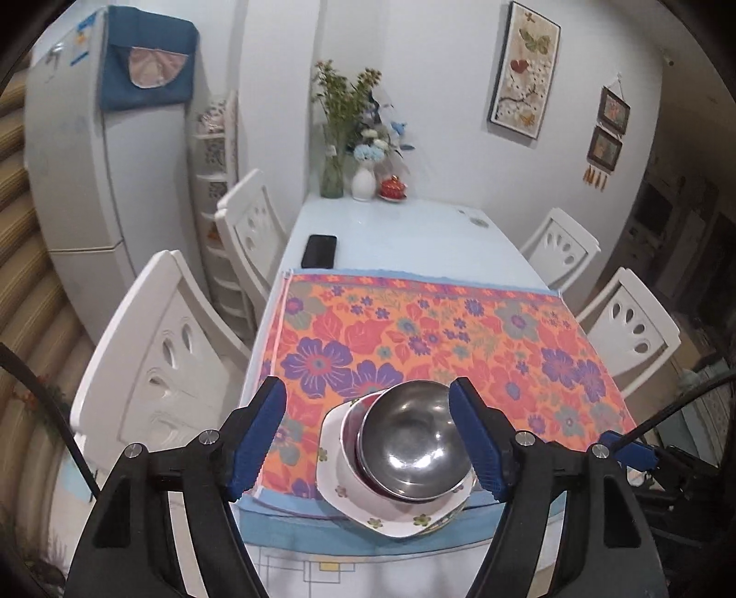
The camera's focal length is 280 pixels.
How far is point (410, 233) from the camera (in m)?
0.875
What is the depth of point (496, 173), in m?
1.072
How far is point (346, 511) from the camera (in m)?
0.239
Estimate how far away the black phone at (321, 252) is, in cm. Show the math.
Real span ≈ 7.9 cm
Edges: (304, 251), (335, 253)
Span in the image = √((335 - 304)² + (253 - 251)²) = 31 px
Depth = focal length × real span / span in the image = 280 × 7.9 / 31 = 71.4 cm
